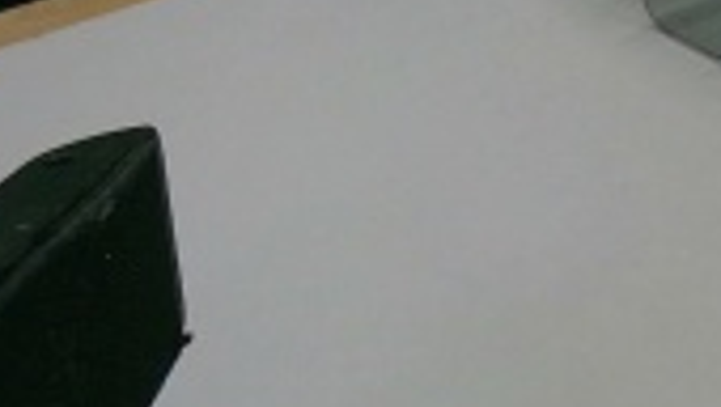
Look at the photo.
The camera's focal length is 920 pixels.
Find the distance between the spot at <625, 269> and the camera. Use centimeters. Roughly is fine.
It's 26 centimeters away.
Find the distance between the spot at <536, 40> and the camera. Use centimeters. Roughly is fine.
It's 39 centimeters away.
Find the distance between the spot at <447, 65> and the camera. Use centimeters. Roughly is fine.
It's 38 centimeters away.
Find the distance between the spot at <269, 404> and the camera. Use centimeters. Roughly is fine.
It's 25 centimeters away.
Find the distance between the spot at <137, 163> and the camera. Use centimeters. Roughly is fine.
It's 9 centimeters away.
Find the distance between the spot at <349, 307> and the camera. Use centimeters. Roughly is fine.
It's 28 centimeters away.
